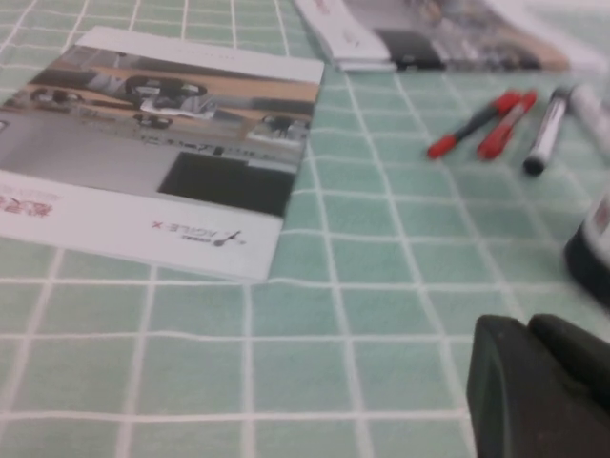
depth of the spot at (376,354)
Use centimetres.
27.6 cm

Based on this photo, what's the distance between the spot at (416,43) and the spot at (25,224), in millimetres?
408 mm

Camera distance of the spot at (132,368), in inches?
9.9 in

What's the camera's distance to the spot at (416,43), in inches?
22.4 in

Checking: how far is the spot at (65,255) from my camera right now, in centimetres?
30.0 cm

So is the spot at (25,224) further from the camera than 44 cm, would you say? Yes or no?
no

